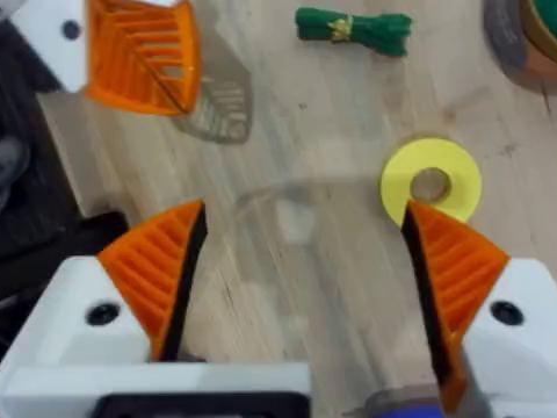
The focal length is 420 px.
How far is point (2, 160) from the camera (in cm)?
112.6
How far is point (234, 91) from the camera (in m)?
0.399
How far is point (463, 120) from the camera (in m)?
0.389
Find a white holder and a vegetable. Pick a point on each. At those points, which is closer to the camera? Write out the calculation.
White holder: pixel (55, 27), depth: about 22.5 cm
Vegetable: pixel (355, 28), depth: about 36.6 cm
Compare the depths: 22.5 < 36.6
Closer to the camera: white holder
